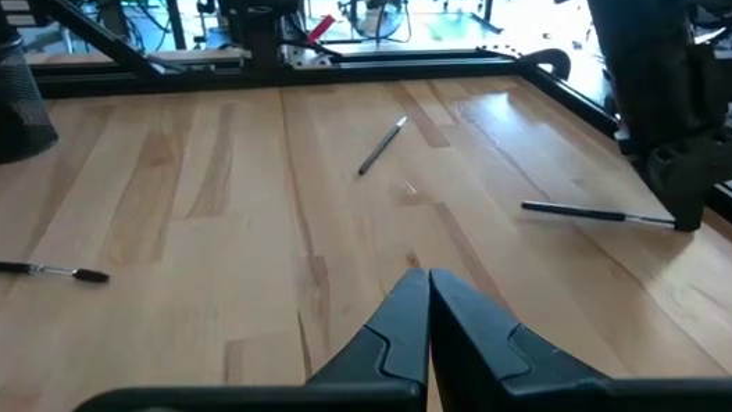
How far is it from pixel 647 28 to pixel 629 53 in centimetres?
1.8

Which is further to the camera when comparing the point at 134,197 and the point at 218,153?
the point at 218,153

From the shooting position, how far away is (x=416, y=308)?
81mm

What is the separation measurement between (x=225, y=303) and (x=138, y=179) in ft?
0.609

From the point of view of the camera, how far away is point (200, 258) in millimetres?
325

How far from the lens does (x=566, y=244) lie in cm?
34.0

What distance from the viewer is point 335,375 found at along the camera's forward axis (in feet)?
0.197

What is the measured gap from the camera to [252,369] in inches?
9.84

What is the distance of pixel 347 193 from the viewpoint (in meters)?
0.398

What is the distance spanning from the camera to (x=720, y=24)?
26.2 cm

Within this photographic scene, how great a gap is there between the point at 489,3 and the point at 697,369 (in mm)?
4649

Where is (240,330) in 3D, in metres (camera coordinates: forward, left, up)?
(0.272, 0.074, -0.074)

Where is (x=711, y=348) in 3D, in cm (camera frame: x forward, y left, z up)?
(25.8, -20.8, -8.6)

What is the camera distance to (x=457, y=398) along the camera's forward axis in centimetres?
7.9

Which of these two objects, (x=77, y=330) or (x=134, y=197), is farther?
(x=134, y=197)

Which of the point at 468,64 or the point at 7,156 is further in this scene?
the point at 468,64

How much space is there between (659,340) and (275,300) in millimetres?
239

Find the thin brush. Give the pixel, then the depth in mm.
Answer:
(661, 221), 361 mm
